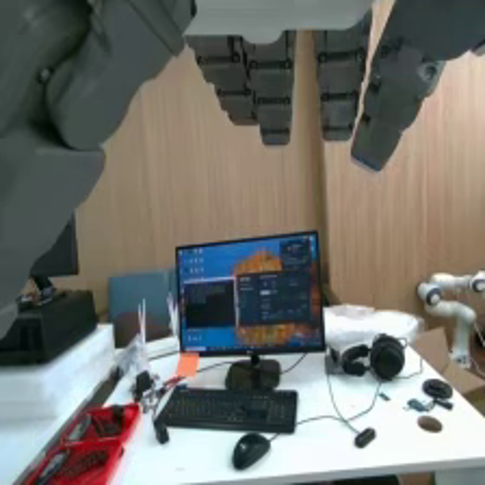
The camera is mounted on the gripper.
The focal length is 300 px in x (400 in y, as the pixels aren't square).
[request] narrower than 100 centimeters, the monitor at pixel <258, 297>?
[1] No [2] Yes
[reply] 2
[request] farther from camera: the keyboard at pixel <260, 412> or the monitor at pixel <258, 297>?
[1] the monitor [2] the keyboard
[reply] 1
